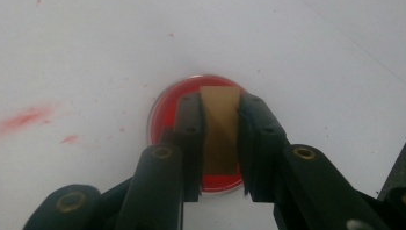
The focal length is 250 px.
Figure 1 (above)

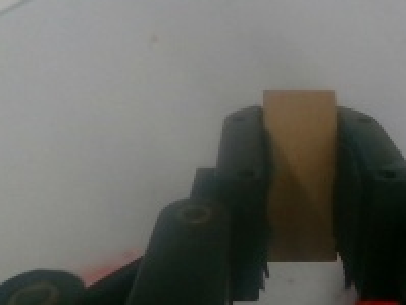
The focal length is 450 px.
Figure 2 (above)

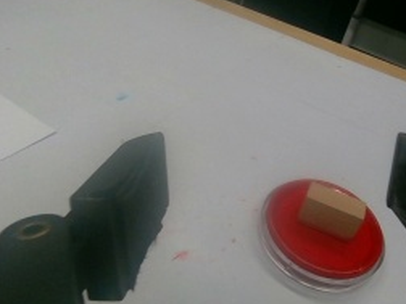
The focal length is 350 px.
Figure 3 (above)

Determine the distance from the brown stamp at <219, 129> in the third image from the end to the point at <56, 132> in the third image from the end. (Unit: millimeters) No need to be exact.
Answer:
119mm.
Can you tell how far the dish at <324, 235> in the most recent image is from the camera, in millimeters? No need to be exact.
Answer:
208mm.
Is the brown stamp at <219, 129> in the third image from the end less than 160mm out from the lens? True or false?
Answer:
True.
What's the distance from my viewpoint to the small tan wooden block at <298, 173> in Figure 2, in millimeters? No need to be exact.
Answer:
96mm.
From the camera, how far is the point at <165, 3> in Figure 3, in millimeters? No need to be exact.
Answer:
509mm.
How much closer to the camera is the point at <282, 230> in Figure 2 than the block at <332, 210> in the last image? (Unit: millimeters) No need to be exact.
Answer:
100mm.
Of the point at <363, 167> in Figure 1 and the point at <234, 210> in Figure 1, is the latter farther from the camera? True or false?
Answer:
False.
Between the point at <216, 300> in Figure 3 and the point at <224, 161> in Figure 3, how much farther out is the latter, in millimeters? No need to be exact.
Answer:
84mm.
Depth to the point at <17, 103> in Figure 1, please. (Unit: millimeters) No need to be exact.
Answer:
161mm.
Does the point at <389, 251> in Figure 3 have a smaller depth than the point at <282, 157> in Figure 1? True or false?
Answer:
False.
